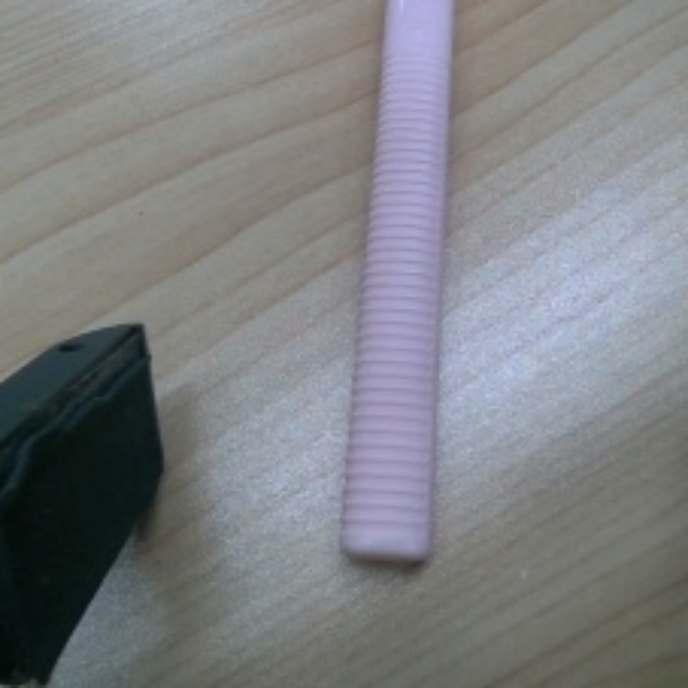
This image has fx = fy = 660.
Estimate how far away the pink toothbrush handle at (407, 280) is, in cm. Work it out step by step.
Physical size ~ 1.2 cm
Opposite edges: (365, 278), (441, 282)
Apparent size = sqrt((441 - 365)**2 + (282 - 278)**2) = 76 px
Distance = focal length * physical size / apparent size = 660 * 1.2 / 76 = 10.4 cm
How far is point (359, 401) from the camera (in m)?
0.097
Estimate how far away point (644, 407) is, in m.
0.103
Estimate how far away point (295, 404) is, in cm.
10.2
